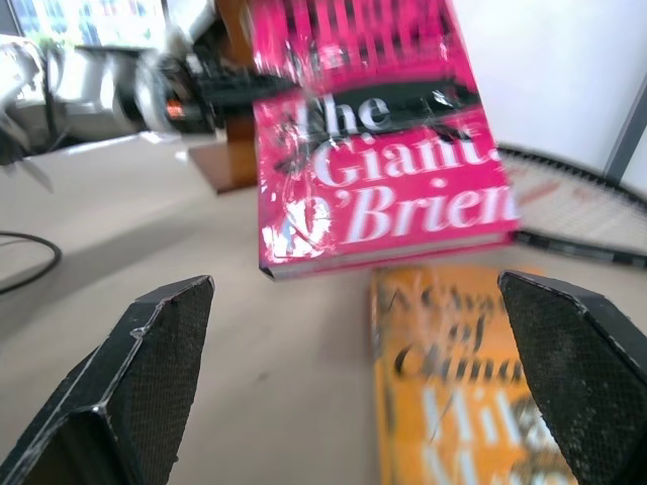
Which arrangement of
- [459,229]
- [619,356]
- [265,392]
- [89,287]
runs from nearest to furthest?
[619,356], [459,229], [265,392], [89,287]

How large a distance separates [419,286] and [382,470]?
15.9 centimetres

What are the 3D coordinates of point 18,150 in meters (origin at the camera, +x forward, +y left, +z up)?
(0.302, 0.233, 0.072)

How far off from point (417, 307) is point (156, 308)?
0.263 metres

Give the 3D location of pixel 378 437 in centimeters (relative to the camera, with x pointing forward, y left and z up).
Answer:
(24.6, -3.6, -12.1)

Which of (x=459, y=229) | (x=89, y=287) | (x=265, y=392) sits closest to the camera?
(x=459, y=229)

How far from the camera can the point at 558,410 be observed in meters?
0.078

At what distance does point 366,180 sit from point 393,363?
0.132 meters

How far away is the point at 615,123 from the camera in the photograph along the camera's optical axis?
726 millimetres

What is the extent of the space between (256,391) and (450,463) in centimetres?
12.9

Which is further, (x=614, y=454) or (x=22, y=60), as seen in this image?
(x=22, y=60)

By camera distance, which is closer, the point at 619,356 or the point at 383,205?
the point at 619,356

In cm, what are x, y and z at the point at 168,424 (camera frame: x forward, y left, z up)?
(7.3, 2.8, -3.4)

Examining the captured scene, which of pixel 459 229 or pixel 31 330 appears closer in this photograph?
pixel 459 229

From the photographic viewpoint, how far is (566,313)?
2.96 inches

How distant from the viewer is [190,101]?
289mm

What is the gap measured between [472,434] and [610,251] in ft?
0.944

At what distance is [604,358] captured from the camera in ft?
0.215

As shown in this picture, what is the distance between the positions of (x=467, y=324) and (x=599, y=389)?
240 millimetres

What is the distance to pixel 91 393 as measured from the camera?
0.057 m

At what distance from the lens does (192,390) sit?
86 millimetres

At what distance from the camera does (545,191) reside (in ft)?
1.688

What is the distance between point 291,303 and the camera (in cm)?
34.5
